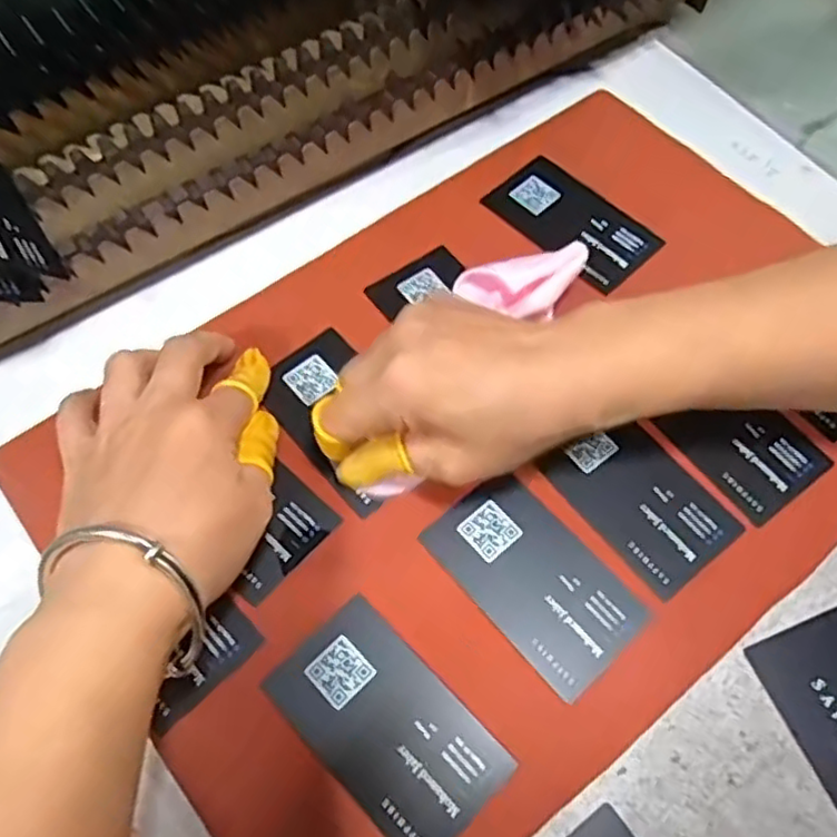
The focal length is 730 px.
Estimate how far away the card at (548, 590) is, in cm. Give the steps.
Endpoints: (459, 501), (611, 663)
Physical size ≈ 9.0 cm
Size in the image = √((611 - 459)² + (663 - 501)²) = 222 px
Distance from the camera = focal length × physical size / size in the image = 730 × 9.0 / 222 = 29.6 cm
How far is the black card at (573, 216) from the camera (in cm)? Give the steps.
Endpoints: (510, 177), (637, 270)
Physical size ≈ 8.3 cm
Size in the image = √((637 - 510)² + (270 - 177)²) = 157 px
Distance from the camera = focal length × physical size / size in the image = 730 × 8.3 / 157 = 38.6 cm
